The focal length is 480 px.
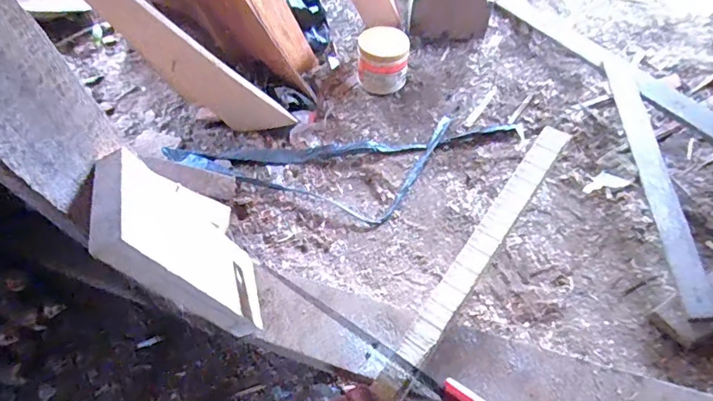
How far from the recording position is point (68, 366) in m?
0.630

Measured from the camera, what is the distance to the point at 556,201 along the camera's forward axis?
0.806m

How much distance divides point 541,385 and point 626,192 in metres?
0.460

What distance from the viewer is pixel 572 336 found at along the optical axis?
2.134 feet

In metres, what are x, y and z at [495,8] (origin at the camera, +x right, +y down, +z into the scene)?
(0.322, -0.445, 1.106)

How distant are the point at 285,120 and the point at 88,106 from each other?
46.4 centimetres

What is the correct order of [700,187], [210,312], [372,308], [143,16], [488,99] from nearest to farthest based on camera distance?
[210,312], [372,308], [143,16], [700,187], [488,99]

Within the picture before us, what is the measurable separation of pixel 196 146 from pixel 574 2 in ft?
2.975

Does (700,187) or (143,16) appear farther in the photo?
(700,187)

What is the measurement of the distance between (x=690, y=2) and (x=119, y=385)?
1308 mm

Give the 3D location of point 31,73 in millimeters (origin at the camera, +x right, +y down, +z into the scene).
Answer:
(-239, -94, 351)

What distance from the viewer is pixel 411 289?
27.93 inches

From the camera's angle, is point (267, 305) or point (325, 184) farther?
point (325, 184)

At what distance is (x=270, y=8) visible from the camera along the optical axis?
0.846m

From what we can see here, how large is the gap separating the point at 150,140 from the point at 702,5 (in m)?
1.186

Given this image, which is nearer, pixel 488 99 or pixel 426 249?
pixel 426 249

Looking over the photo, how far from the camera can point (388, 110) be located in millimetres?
944

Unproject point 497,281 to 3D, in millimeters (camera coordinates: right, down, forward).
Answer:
(211, 121, 716)

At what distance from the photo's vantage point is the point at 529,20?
1070 millimetres

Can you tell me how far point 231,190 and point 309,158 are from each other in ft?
0.523

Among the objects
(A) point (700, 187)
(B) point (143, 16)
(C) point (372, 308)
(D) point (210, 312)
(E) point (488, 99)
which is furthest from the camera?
(E) point (488, 99)

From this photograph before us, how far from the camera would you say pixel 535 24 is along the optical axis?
106.0cm

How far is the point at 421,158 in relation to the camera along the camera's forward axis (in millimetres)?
867
